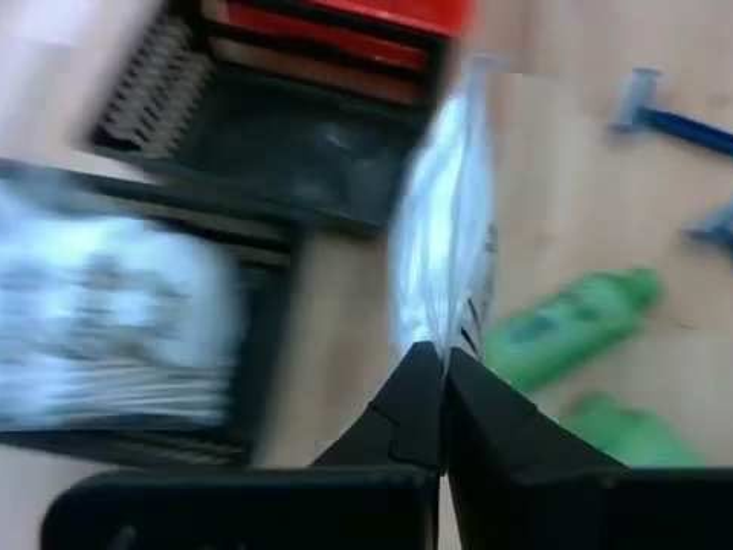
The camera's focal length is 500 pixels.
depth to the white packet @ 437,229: 4.7in
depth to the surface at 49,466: 9.2in
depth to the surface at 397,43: 10.1in
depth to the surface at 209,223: 9.2in
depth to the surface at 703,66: 12.1in
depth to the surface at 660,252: 10.5in
